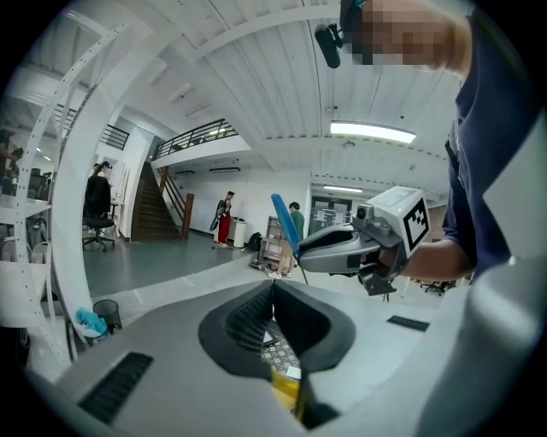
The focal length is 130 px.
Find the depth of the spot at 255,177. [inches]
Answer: Maybe 156.3 inches.
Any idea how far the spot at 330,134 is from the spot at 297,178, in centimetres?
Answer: Around 163.8 centimetres.
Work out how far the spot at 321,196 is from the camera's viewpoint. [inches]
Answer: 224.4 inches, roughly.
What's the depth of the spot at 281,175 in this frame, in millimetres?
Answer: It's about 3723 millimetres away.
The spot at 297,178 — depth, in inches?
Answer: 140.7 inches, roughly.
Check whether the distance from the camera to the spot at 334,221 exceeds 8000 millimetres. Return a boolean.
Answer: false
